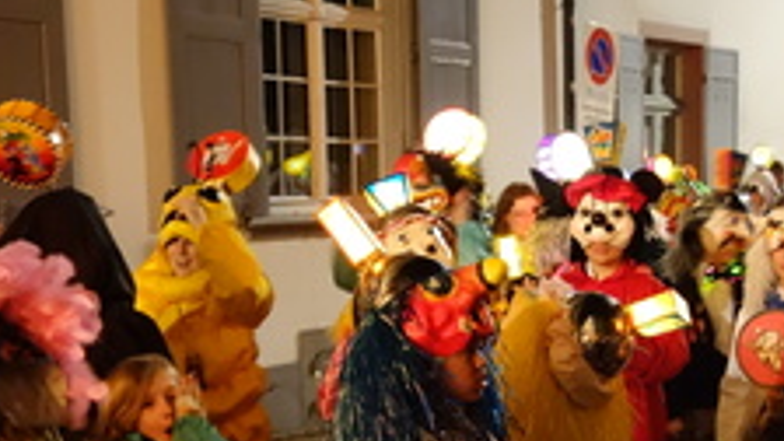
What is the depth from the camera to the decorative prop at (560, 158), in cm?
620.0
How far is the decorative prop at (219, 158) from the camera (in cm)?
525.0
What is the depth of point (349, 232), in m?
3.12
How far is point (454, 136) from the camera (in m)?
5.43
